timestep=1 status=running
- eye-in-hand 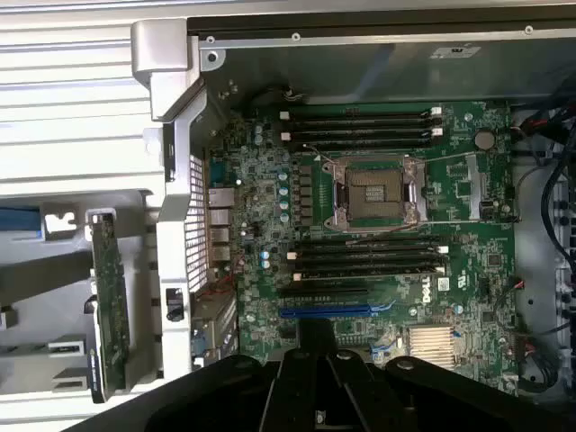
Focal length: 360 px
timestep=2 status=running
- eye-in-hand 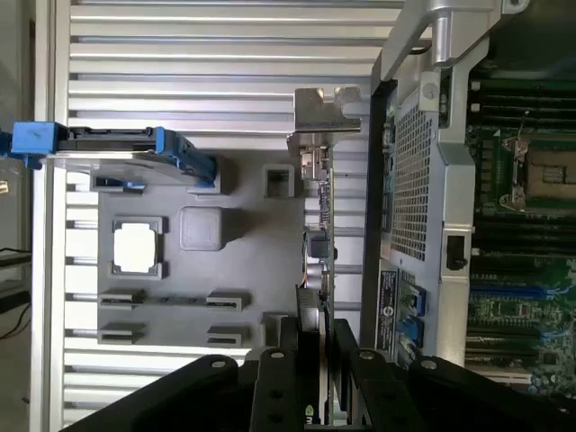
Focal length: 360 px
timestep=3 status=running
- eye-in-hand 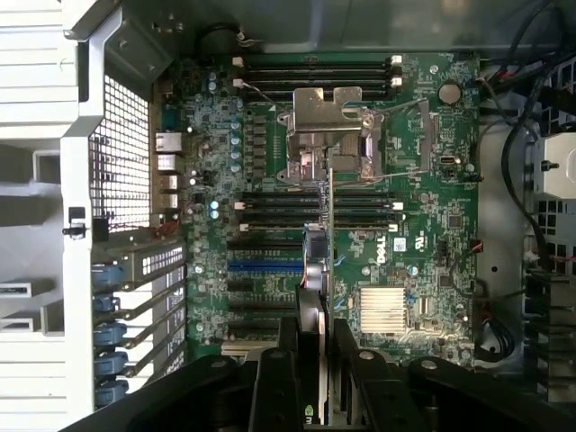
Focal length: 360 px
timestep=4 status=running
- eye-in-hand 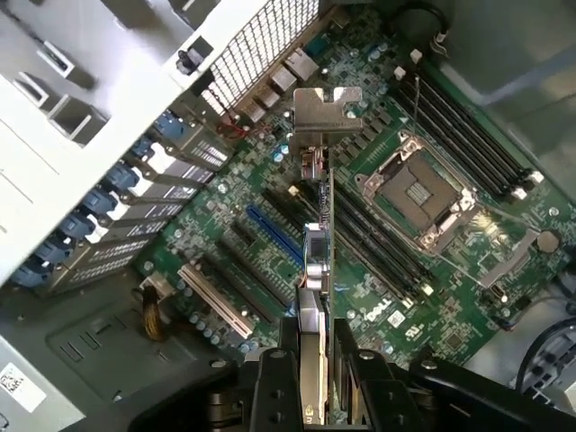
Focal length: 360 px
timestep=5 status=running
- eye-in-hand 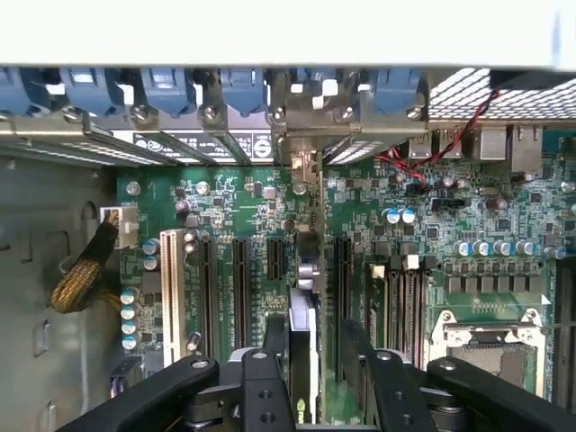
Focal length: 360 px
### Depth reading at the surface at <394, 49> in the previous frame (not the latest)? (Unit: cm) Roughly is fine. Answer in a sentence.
Judging by eye, the surface at <394, 49> in the previous frame (not the latest) is 31 centimeters from the camera.

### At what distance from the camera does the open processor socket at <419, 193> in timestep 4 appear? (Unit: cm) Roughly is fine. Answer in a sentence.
The open processor socket at <419, 193> in timestep 4 lies at roughly 32 centimeters from the camera.

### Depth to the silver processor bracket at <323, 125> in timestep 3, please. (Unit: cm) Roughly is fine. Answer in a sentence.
Relative to the camera, the silver processor bracket at <323, 125> in timestep 3 sits at a depth of 13 centimeters.

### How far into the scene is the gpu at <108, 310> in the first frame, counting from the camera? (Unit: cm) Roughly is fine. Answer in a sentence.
The gpu at <108, 310> in the first frame has a depth from the camera of 31 centimeters.

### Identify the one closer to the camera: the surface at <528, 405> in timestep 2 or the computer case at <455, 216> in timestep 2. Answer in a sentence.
Of the two, the surface at <528, 405> in timestep 2 and the computer case at <455, 216> in timestep 2, the one nearest the camera is the surface at <528, 405> in timestep 2.

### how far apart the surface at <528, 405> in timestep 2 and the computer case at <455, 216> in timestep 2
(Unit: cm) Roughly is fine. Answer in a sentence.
The straight-line distance between the surface at <528, 405> in timestep 2 and the computer case at <455, 216> in timestep 2 is 13 centimeters.

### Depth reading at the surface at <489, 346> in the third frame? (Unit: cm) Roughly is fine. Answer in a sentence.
The depth at the surface at <489, 346> in the third frame is 35 centimeters.

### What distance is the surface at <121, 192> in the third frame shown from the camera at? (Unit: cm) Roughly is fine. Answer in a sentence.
The surface at <121, 192> in the third frame shown sits 26 centimeters from the camera.

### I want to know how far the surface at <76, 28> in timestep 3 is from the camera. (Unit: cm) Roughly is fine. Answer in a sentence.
The surface at <76, 28> in timestep 3 appears at a camera distance of 20 centimeters.

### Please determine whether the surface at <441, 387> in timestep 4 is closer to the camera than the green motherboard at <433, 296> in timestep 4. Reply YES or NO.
YES.

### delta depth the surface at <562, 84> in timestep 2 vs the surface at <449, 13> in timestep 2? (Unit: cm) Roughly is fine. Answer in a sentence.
The surface at <562, 84> in timestep 2 is more remote from the camera than the surface at <449, 13> in timestep 2 by 14 centimeters.

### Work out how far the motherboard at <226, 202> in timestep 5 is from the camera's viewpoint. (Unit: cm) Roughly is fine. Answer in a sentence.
Relative to the camera, the motherboard at <226, 202> in timestep 5 sits at a depth of 22 centimeters.

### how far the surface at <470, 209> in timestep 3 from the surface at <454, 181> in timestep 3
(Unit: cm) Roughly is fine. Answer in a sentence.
Between the surface at <470, 209> in timestep 3 and the surface at <454, 181> in timestep 3, the distance is 3 centimeters.

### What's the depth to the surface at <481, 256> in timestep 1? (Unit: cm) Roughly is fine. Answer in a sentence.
Seen from the camera, the surface at <481, 256> in timestep 1 lies at a depth of 36 centimeters.

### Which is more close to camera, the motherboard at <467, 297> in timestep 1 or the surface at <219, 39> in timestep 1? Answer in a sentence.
Checking the motherboard at <467, 297> in timestep 1 against the surface at <219, 39> in timestep 1, the one with less depth is the surface at <219, 39> in timestep 1.

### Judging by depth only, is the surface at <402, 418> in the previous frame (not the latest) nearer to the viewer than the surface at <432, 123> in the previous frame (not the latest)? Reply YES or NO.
YES.

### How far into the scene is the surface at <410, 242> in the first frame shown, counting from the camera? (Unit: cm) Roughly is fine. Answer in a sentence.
The distance from the camera to the surface at <410, 242> in the first frame shown comes out to 35 centimeters.

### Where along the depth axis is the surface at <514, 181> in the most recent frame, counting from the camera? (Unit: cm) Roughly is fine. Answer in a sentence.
The picture puts the surface at <514, 181> in the most recent frame at a depth of 22 centimeters.

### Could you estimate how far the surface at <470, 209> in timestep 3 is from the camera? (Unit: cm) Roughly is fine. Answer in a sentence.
The z-distance from the camera to the surface at <470, 209> in timestep 3 is 34 centimeters.

